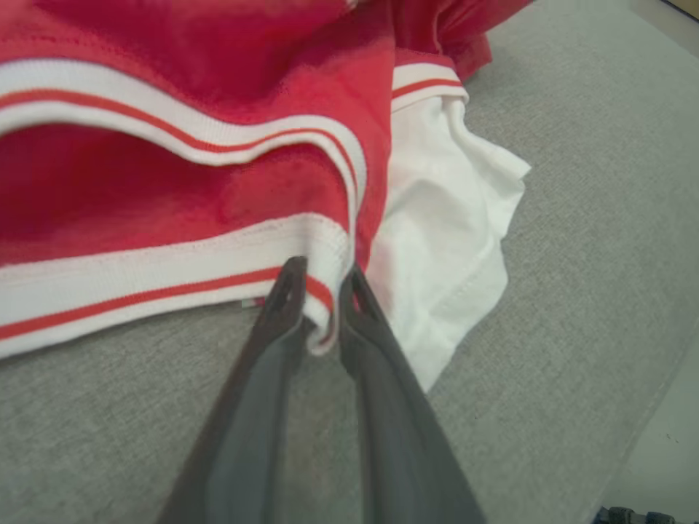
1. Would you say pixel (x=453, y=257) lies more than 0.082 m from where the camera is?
yes
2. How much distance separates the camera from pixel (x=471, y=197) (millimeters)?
around 143 mm
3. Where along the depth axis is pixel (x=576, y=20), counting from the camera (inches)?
around 12.8 in
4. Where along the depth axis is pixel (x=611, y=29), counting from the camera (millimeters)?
around 343 mm
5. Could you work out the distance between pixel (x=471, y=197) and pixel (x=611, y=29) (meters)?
around 0.345 m
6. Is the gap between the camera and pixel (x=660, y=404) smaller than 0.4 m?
yes
